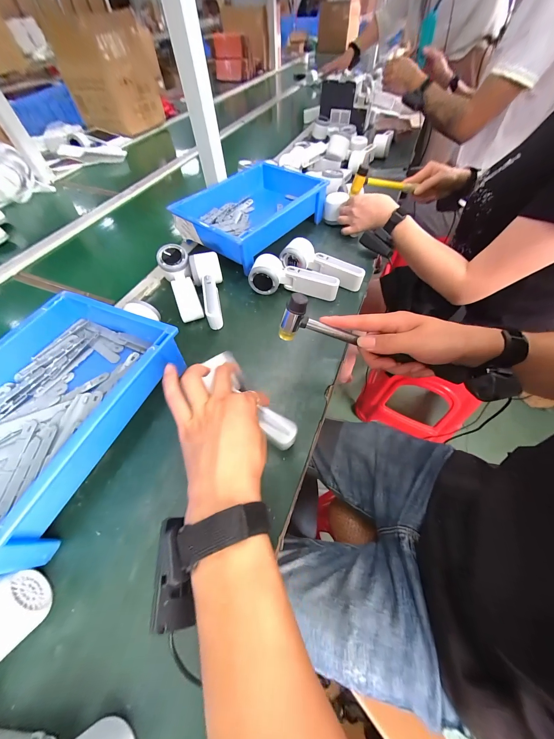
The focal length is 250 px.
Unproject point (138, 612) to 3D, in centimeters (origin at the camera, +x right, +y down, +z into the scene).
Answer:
(-14.0, 24.4, 25.5)

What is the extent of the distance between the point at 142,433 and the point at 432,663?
467 millimetres

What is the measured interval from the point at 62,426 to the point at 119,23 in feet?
6.26

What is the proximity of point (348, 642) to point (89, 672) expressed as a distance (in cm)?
28.5

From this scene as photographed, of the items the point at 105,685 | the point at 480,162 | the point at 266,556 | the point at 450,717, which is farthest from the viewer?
the point at 480,162

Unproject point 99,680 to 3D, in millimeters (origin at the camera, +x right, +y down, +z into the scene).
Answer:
(-162, 283, 231)

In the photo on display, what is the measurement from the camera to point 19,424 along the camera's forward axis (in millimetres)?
318

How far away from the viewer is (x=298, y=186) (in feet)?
2.11

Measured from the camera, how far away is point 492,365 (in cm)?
30.4

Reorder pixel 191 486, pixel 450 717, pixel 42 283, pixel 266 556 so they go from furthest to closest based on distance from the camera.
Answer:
pixel 42 283 > pixel 450 717 > pixel 191 486 > pixel 266 556

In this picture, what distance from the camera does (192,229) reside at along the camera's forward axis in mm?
544

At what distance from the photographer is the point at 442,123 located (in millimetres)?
899

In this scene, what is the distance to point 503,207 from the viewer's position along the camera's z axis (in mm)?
439

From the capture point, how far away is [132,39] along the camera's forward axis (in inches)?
47.96

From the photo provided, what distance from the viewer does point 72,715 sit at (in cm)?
22.1

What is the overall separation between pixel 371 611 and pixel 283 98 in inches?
92.71

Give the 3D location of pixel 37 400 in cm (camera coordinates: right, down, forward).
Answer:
(-32.0, 4.2, 33.9)

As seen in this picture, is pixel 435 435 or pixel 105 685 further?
pixel 435 435

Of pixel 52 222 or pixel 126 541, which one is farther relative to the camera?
pixel 52 222

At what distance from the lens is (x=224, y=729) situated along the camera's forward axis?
0.13 meters

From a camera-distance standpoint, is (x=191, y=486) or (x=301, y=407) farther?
(x=301, y=407)

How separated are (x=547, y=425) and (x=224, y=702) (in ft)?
3.91

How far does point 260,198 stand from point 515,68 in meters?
0.74
